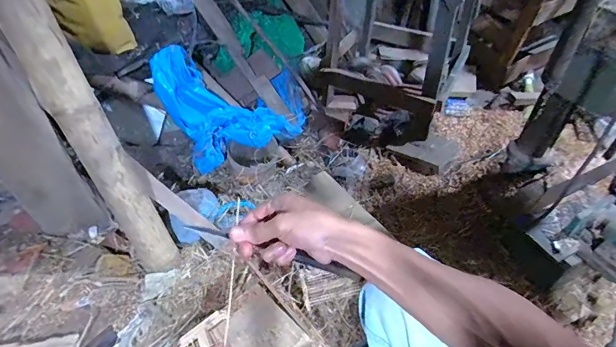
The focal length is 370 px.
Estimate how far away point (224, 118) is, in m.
0.999
